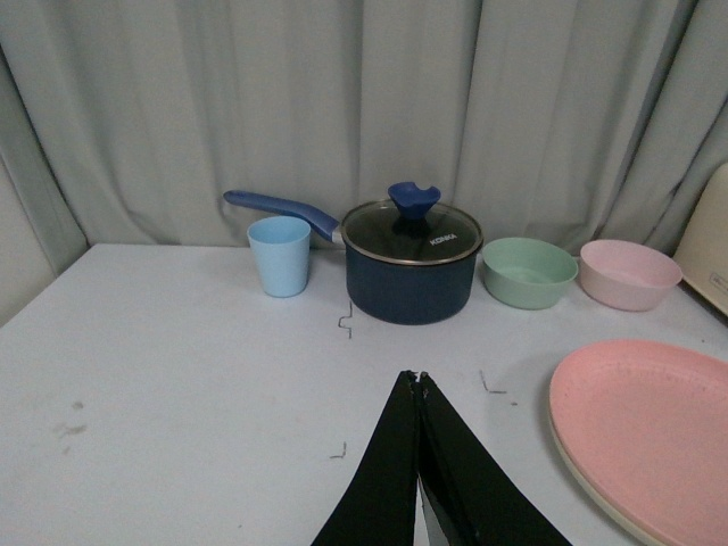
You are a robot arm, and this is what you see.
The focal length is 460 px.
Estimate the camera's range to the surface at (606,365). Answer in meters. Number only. 0.447
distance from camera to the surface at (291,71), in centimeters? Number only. 51.3
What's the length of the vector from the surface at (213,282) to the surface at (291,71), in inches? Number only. 11.1
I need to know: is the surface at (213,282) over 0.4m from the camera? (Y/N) Y
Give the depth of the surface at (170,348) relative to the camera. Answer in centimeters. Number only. 49.9
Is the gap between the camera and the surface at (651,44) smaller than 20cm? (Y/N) N
